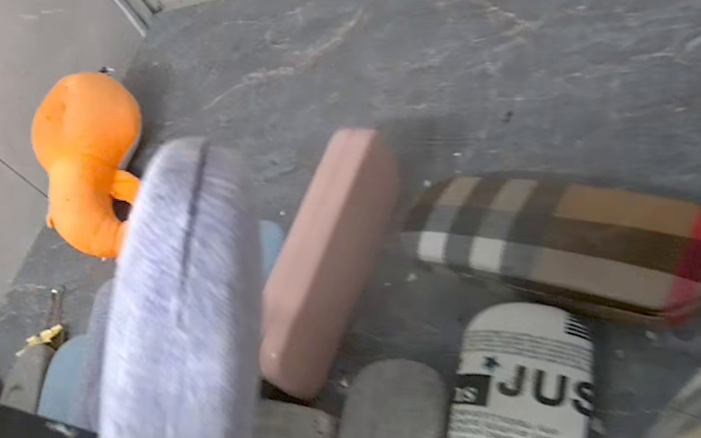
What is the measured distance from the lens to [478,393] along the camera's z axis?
1.033ft

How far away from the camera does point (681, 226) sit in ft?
1.061

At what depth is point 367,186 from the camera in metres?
0.401

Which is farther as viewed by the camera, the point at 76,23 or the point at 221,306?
the point at 76,23

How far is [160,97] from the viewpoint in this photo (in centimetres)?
69.1

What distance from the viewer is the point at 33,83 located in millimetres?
725

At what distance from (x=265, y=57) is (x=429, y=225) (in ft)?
1.032

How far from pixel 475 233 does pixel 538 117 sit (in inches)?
4.31

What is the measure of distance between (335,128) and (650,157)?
0.227m

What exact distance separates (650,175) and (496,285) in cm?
9.9

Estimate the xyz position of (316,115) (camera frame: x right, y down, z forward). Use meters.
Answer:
(-0.036, -0.081, 0.541)

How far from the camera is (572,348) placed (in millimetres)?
318

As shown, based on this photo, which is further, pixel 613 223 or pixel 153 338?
pixel 613 223

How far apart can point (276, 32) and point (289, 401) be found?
1.253ft

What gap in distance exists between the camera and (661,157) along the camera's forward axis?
1.258 ft

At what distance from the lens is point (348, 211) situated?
0.387 metres

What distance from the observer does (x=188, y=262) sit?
0.418 feet

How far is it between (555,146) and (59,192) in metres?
0.452

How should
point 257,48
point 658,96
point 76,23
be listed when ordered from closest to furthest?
point 658,96
point 257,48
point 76,23

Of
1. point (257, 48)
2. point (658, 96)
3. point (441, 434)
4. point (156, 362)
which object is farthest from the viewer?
point (257, 48)

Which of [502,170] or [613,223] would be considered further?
[502,170]

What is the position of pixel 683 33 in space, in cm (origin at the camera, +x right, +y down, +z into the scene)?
(18.6, -9.8, 41.9)

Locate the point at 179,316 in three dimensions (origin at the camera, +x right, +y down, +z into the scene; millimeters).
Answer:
(-37, 19, 124)
